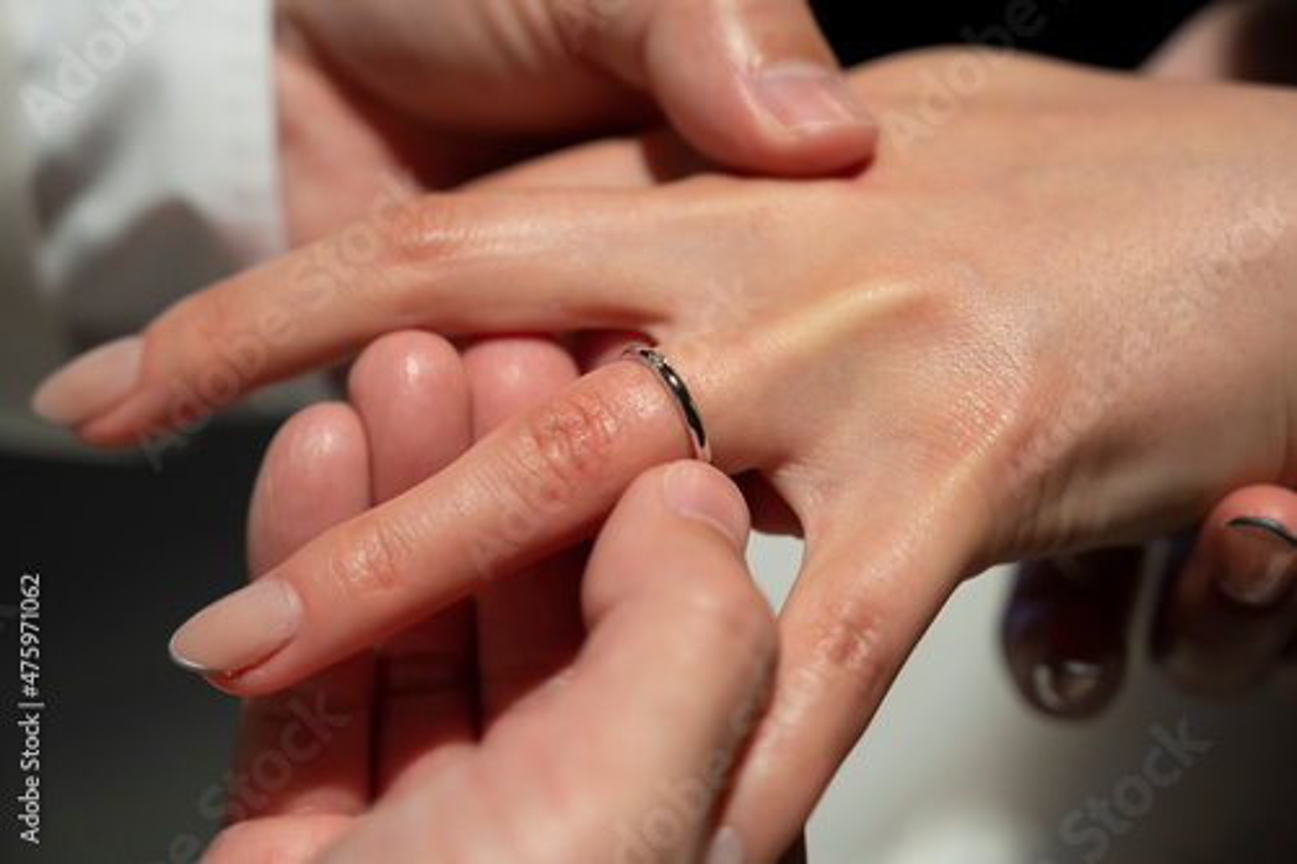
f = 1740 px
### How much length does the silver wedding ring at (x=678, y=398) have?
around 17 millimetres

